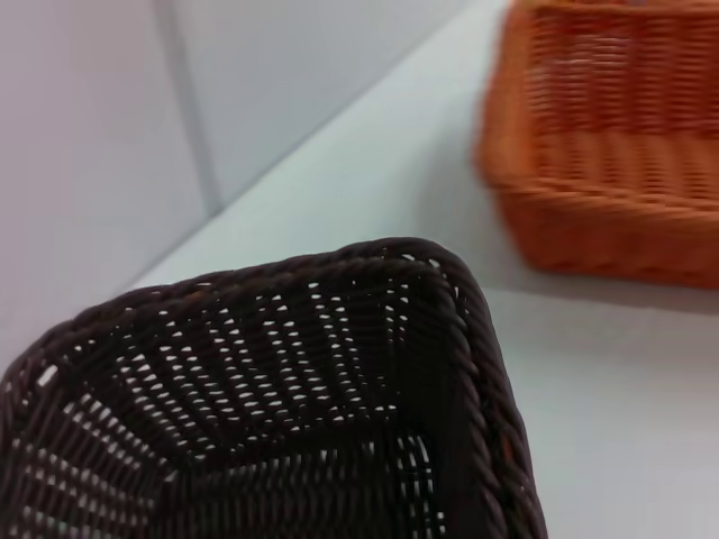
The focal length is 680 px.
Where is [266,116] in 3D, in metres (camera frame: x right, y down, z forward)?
(-0.057, -0.105, 0.459)

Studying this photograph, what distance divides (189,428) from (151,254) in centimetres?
14.4

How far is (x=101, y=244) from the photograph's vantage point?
0.392 meters

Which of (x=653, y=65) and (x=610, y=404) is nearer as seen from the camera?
(x=610, y=404)

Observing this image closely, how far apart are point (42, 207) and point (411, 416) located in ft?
0.698

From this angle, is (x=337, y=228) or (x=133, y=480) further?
(x=337, y=228)

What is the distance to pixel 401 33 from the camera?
54.6 centimetres

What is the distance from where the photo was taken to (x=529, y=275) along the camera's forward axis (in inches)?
15.71

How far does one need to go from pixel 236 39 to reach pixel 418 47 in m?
0.218

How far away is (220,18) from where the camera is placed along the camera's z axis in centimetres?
39.0

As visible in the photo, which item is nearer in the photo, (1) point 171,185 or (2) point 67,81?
(2) point 67,81

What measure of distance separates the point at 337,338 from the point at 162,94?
18.0 centimetres

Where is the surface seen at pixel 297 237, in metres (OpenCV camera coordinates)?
(-0.036, -0.023, 0.446)

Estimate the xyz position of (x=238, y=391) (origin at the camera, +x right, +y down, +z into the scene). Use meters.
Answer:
(-0.052, 0.054, 0.313)

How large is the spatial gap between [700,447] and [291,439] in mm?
190

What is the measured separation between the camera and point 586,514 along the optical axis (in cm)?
30.4

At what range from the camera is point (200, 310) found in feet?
0.927

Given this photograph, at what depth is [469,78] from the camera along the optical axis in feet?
1.788

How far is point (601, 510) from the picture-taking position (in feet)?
1.001

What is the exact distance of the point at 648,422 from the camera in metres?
0.330

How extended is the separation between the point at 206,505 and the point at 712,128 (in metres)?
0.379
